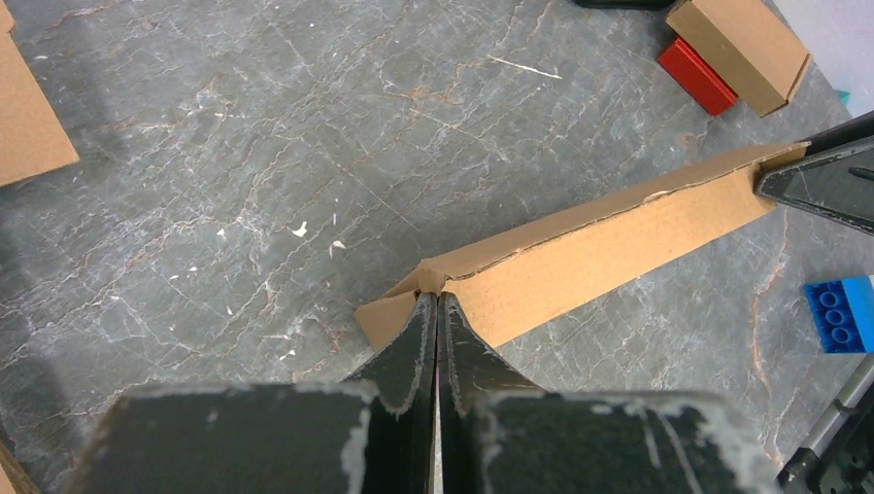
Could you tell me how long the red block seen at column 702, row 82 is in the real world?
approximately 81 millimeters
How far back from the lens is the blue block seen at column 842, row 297?
approximately 390 millimeters
